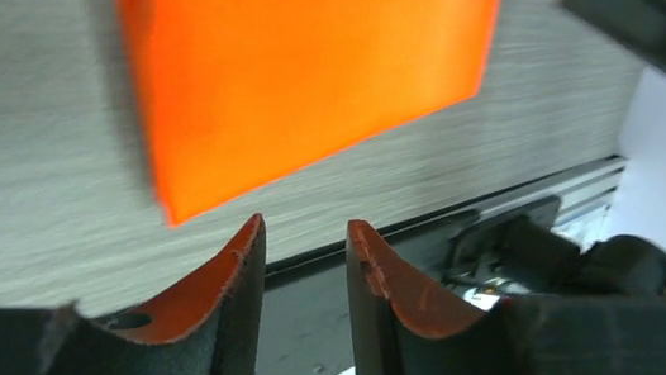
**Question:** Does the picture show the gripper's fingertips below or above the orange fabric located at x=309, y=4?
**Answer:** below

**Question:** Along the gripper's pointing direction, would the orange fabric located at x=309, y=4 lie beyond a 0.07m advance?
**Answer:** yes

